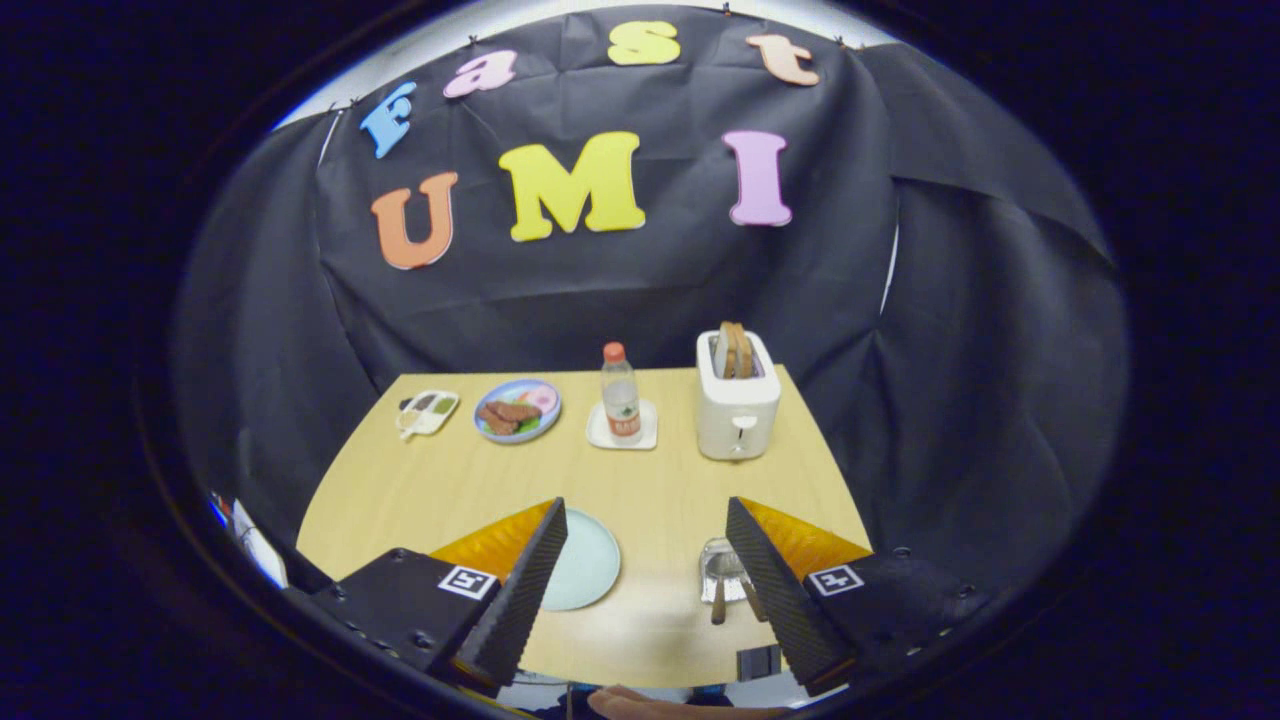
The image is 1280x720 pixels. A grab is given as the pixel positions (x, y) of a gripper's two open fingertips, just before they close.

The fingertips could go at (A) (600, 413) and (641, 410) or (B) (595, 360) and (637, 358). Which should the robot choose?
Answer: B

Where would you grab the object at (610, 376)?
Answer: [[584, 367], [636, 354]]

